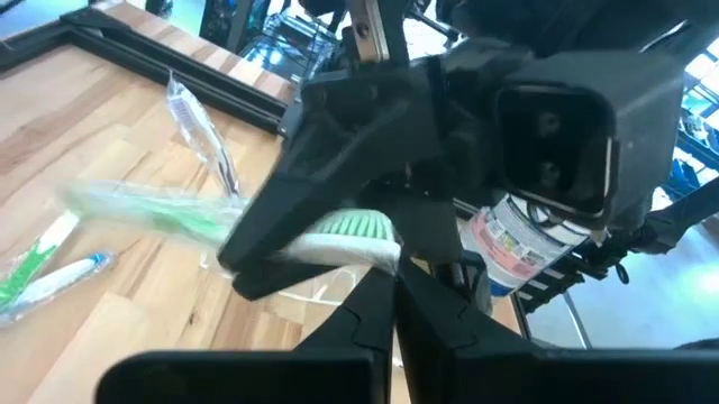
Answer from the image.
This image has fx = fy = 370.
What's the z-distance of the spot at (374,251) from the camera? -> 106mm
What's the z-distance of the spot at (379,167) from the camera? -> 127mm
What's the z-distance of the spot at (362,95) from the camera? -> 131mm
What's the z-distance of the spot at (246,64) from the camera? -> 665mm
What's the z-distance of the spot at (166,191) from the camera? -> 398mm
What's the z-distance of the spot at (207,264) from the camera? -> 366mm
